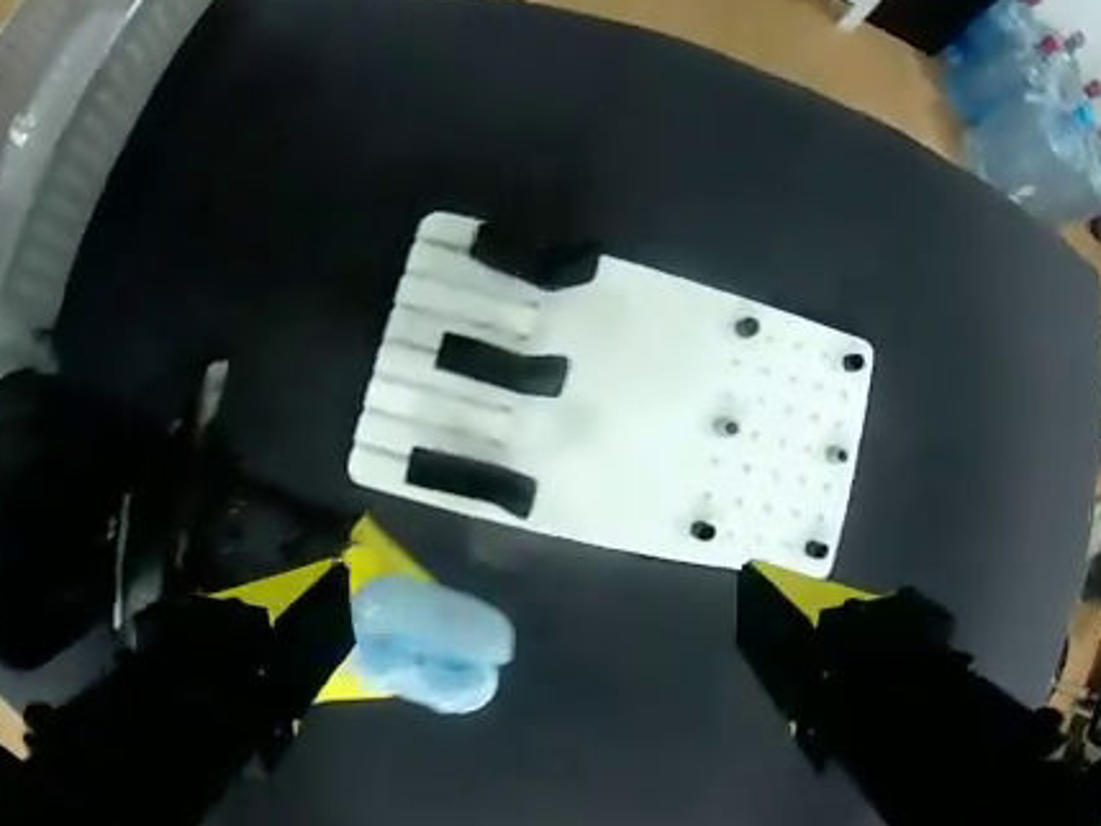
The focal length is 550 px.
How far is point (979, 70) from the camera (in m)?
1.114
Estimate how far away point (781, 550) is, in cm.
29.9
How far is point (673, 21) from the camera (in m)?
1.196
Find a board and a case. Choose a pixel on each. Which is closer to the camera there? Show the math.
Board: pixel (678, 427), depth ≈ 30.0 cm
Case: pixel (432, 645), depth ≈ 13.9 cm
Compare the depths: 13.9 < 30.0
Closer: case
